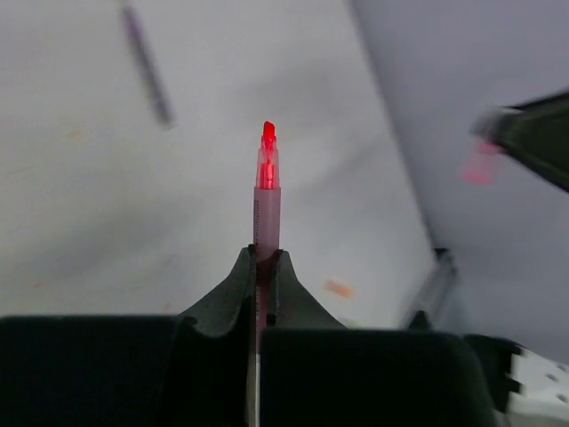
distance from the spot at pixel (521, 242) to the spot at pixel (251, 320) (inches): 27.7
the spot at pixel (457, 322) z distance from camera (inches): 27.8
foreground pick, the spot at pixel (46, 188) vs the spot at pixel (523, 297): spot at pixel (46, 188)
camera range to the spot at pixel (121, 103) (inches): 11.1
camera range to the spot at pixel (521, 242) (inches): 24.7
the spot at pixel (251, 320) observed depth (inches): 3.2
